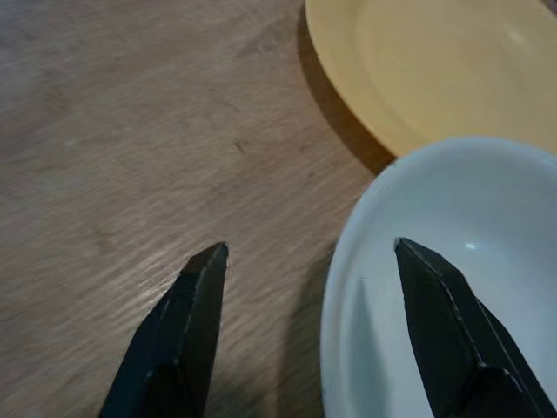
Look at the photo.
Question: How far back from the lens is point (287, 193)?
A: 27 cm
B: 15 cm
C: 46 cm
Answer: B

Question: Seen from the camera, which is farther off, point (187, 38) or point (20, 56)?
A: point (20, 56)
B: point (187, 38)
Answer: B

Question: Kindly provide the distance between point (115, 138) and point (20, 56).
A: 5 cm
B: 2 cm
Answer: A

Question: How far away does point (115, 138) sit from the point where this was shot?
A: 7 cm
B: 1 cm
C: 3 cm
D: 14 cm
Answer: D

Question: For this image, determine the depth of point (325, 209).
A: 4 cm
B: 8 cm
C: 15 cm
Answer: C

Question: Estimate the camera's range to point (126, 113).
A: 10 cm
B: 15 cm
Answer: B

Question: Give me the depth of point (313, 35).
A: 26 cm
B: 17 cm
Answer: B

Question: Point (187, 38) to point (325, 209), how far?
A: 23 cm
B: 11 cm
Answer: B

